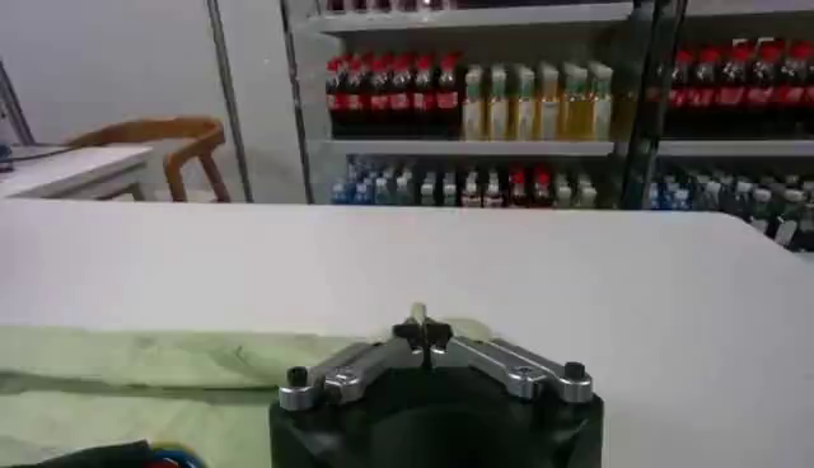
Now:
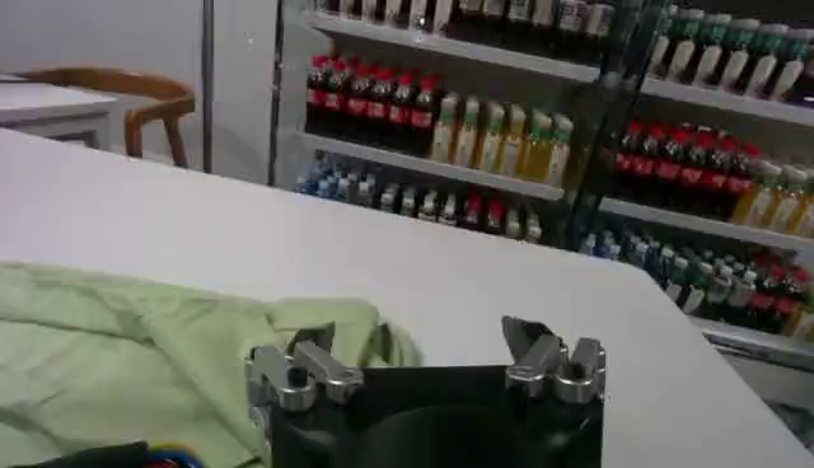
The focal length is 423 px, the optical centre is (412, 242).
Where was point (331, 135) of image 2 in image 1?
[359, 137]
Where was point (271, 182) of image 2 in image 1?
[309, 195]
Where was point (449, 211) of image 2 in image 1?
[493, 189]
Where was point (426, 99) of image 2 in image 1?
[449, 79]
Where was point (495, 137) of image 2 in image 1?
[528, 103]
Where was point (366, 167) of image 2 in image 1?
[401, 161]
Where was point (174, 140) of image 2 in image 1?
[212, 174]
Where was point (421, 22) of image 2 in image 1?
[427, 1]
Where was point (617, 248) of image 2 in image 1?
[684, 193]
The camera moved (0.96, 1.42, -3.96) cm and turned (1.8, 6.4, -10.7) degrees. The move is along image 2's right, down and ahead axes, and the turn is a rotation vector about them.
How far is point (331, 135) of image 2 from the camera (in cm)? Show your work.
Same point in image 1: (359, 137)
Lens distortion: small
With the camera's turn undone = (359, 137) rotated by (-1.8, -6.4, 10.7) degrees = (331, 137)
Disparity in y = 137 - 135 = 2 px, too small to triangulate
Estimated depth ≈ 135.9 cm
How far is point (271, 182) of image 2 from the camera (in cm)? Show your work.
Same point in image 1: (309, 195)
Lens distortion: small
With the camera's turn undone = (309, 195) rotated by (-1.8, -6.4, 10.7) degrees = (268, 184)
Disparity in x = 268 - 271 = -3 px, too small to triangulate
Estimated depth ≈ 131.5 cm
